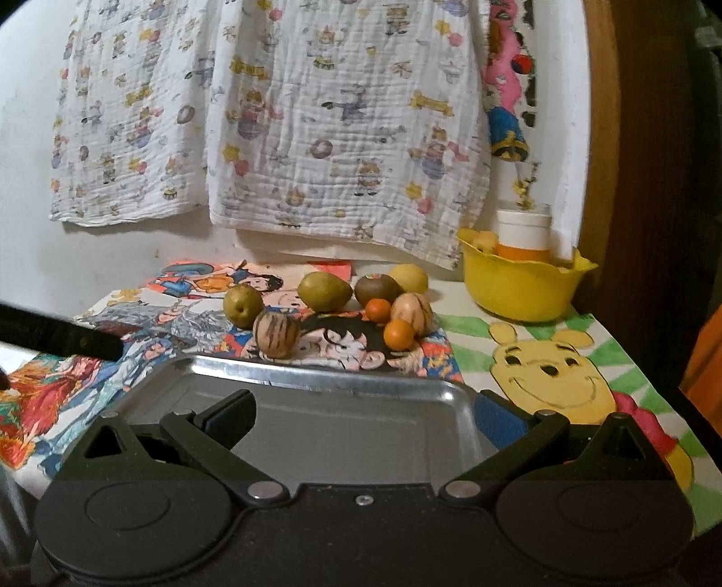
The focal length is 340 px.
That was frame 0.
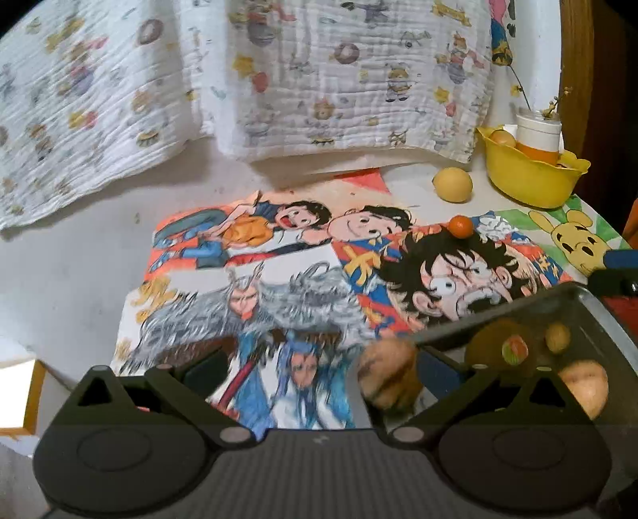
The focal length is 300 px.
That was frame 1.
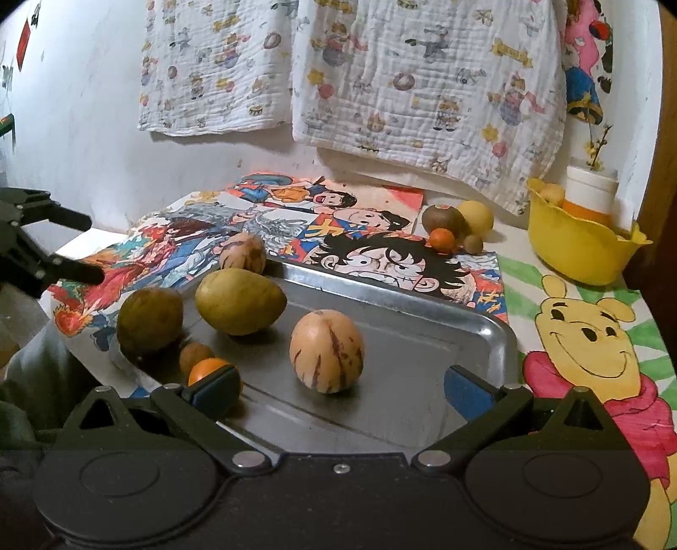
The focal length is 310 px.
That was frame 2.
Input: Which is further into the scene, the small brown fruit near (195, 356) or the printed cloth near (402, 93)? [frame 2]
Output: The printed cloth
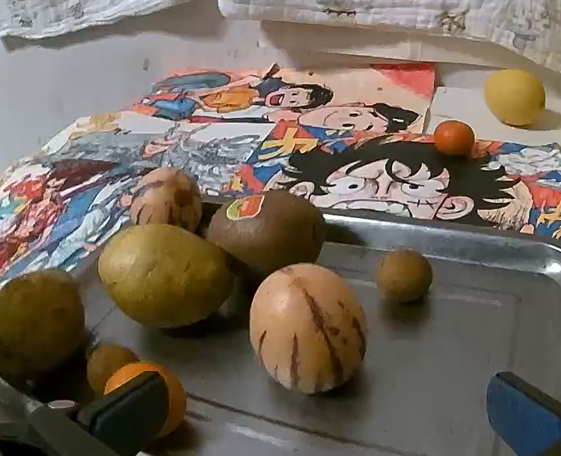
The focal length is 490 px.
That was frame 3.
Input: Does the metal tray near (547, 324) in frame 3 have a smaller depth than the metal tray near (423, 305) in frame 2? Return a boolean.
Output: True
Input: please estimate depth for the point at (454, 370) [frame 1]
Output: Approx. 10.1 cm
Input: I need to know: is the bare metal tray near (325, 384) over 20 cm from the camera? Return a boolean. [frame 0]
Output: True
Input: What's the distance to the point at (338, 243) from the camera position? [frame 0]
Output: Approx. 56.8 cm
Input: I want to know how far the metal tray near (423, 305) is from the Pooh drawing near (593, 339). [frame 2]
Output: Approx. 20.6 cm
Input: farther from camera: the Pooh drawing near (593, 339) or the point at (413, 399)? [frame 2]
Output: The Pooh drawing near (593, 339)
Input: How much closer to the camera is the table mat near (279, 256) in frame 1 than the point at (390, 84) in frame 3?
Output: 19.7 cm
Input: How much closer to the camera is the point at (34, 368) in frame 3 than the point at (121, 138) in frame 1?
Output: 8.5 cm
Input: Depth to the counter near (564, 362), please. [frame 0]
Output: Approx. 35.3 cm
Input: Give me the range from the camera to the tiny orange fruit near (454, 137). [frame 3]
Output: Approx. 37.8 cm
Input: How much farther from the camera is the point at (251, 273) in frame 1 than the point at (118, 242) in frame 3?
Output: 8.1 cm
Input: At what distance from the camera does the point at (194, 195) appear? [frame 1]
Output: Approx. 41.7 cm
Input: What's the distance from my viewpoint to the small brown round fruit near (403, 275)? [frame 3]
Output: Approx. 23.8 cm
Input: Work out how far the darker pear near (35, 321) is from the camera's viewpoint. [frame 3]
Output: Approx. 21.4 cm
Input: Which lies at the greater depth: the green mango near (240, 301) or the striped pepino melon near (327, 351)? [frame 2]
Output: The green mango
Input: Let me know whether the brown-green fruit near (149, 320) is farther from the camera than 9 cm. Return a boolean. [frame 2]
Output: True
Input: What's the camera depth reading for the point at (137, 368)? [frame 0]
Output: Approx. 30.0 cm
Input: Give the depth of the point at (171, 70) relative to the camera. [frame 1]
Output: Approx. 27.1 cm
